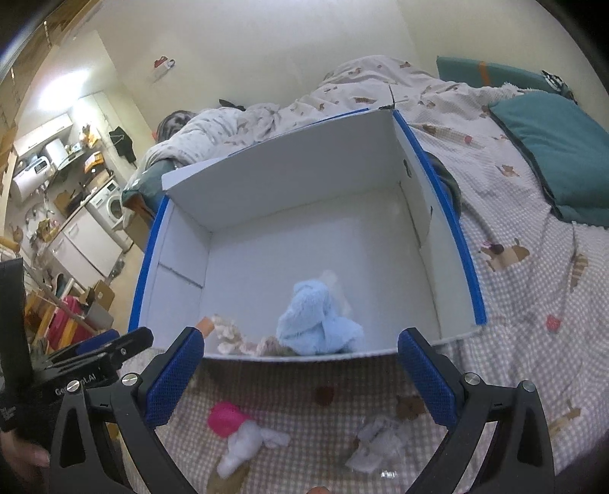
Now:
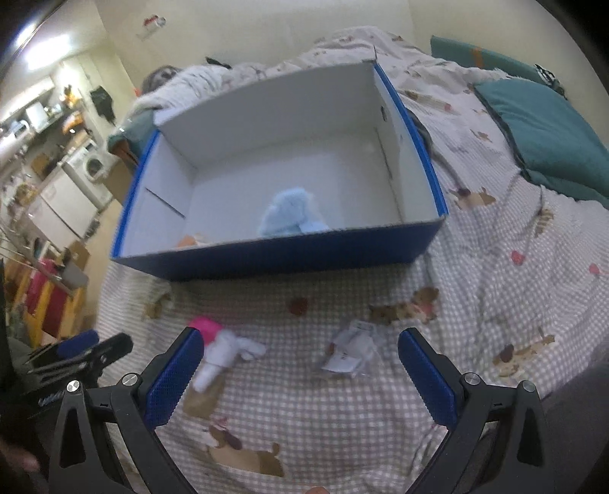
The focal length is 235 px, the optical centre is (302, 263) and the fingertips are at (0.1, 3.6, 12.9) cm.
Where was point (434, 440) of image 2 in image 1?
out of view
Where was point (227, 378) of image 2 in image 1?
[251, 463]
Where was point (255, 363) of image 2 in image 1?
[279, 451]
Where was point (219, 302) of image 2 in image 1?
[242, 386]
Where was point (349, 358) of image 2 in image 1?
[372, 455]
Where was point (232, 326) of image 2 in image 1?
[255, 412]
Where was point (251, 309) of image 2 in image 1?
[275, 395]
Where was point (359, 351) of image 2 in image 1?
[382, 449]
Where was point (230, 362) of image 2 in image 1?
[253, 453]
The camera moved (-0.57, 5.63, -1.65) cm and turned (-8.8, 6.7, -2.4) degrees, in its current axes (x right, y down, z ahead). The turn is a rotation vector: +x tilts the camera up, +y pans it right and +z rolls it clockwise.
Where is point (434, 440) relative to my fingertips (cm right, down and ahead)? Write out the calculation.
Match in image 1: out of view, so can't triangulate
Depth by eye ≈ 12.1 cm
Right of the camera ≈ 10.3 cm
Down from the camera ≈ 13.9 cm
Offset = (right, down, depth) - fingertips = (10.3, 13.9, 12.1) - (0.1, 3.6, 12.9) = (10.2, 10.3, -0.8) cm
If I closed now, would that point be between the fingertips? no
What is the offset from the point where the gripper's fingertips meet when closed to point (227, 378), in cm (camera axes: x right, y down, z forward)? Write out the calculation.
Match in image 1: (251, 463)
Lens distortion: too large to triangulate
Depth by eye ≈ 20.3 cm
Right of the camera ≈ -7.4 cm
Down from the camera ≈ 11.3 cm
Offset = (right, down, depth) - fingertips = (-7.4, 11.3, 20.3) - (0.1, 3.6, 12.9) = (-7.5, 7.7, 7.4) cm
If I closed now, would that point be between the fingertips? no
